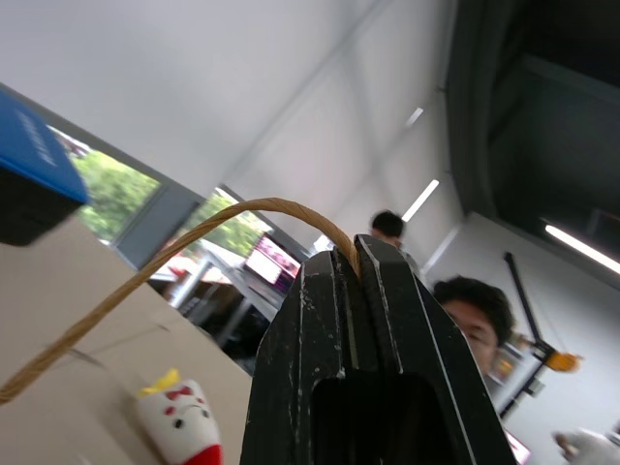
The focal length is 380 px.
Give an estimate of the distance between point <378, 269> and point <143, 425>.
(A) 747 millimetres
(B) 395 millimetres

B

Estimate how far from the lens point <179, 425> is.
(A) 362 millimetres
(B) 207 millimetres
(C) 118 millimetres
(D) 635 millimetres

A

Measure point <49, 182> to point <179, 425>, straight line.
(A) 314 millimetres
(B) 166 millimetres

A

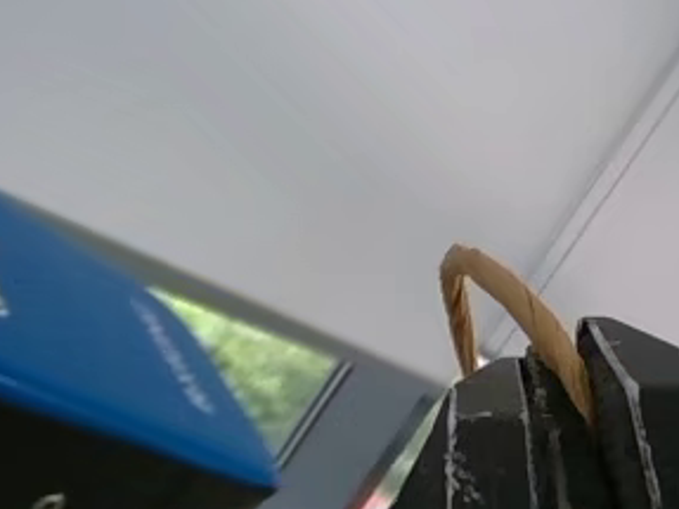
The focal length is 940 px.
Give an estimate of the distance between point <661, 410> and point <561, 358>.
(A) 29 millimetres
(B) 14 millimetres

B

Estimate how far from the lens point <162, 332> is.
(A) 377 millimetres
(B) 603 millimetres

B

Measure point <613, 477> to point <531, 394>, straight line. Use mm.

14 millimetres

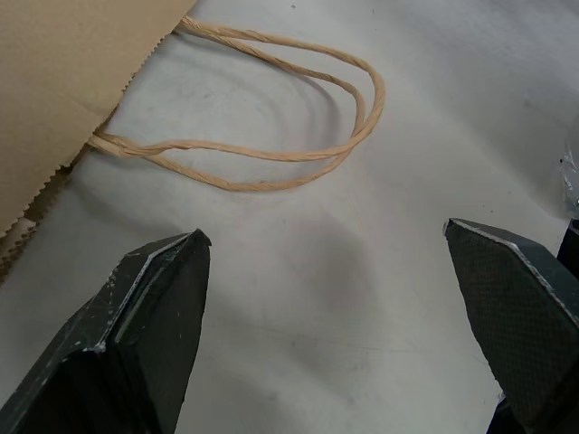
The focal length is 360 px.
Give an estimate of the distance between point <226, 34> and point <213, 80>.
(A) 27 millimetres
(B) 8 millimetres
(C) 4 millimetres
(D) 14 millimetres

A

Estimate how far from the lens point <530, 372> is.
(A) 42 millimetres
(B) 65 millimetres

B

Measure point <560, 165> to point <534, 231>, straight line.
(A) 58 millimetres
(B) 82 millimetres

A

